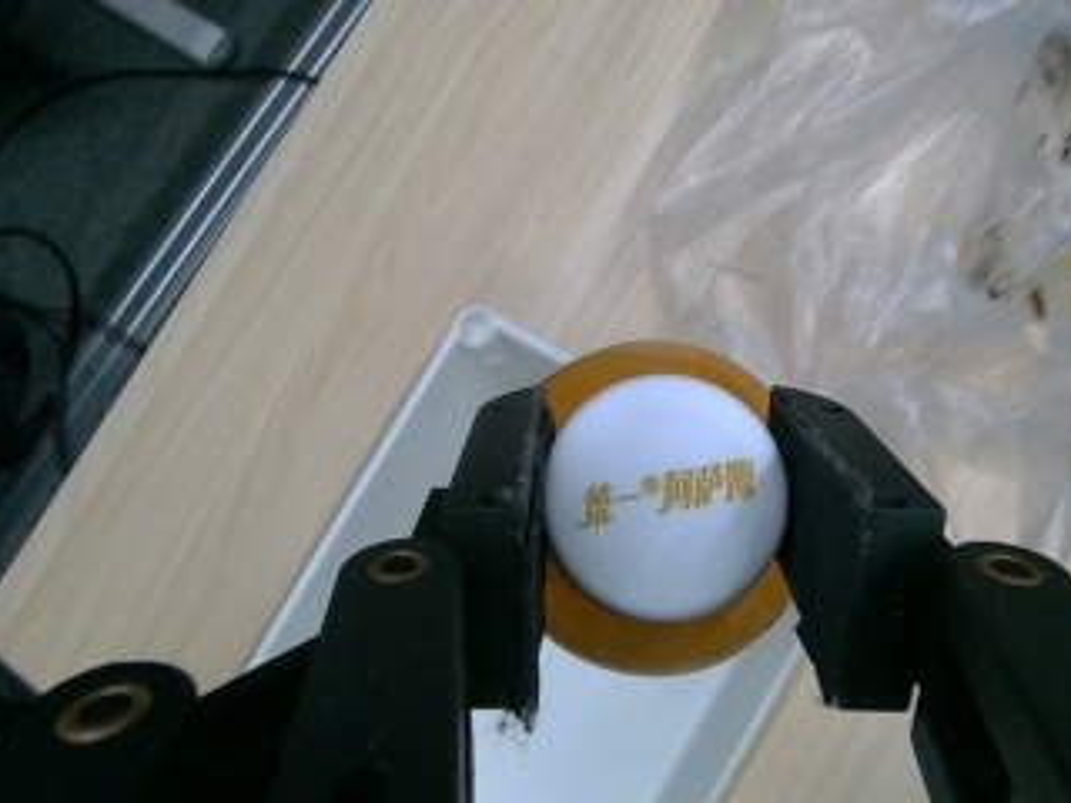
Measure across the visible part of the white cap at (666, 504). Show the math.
True span ≈ 3.1 cm
Opposite edges: (666, 376), (666, 620)
Apparent span = 620 − 376 = 244 px
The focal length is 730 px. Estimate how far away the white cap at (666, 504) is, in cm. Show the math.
Distance = focal length × true span ÷ apparent span = 730 × 3.1 ÷ 244 = 9.3 cm
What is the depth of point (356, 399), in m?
0.425
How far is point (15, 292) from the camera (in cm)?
127.5
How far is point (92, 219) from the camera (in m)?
1.272
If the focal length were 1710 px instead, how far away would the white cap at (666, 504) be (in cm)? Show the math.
Distance = focal length × true span ÷ apparent span = 1710 × 3.1 ÷ 244 = 21.7 cm
